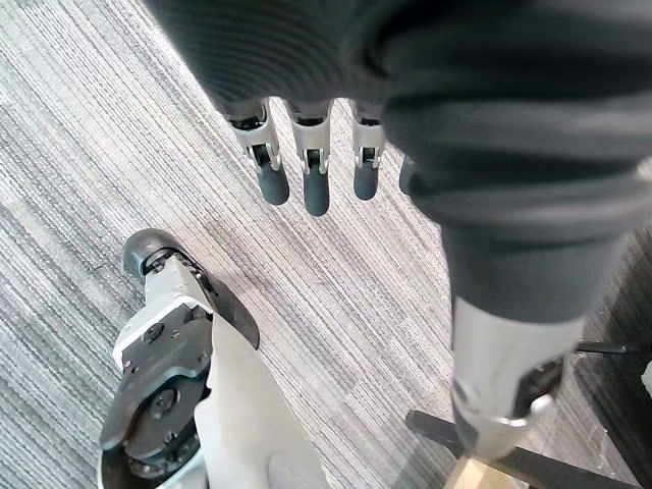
Given the spot at <304, 82> and the spot at <197, 223>, the farther one from the lens is the spot at <197, 223>.
Seen from the camera, the spot at <146, 86> lies at a depth of 15.4 inches.
The spot at <124, 70> and the spot at <181, 472> are 18.7 inches apart.
Going straight from the spot at <240, 126> to the spot at <446, 414> covers 20.3 inches.
As far as I can tell, the spot at <240, 126> is 4.4 inches from the camera.
Relative to the camera, the spot at <181, 472> sits at a depth of 2.9 inches.
In the comparison between the spot at <124, 70> and the spot at <446, 414>, the closer to the camera is the spot at <124, 70>.
In the real scene, the spot at <197, 223> and the spot at <146, 86> are separated by 7.3 inches, point to point.
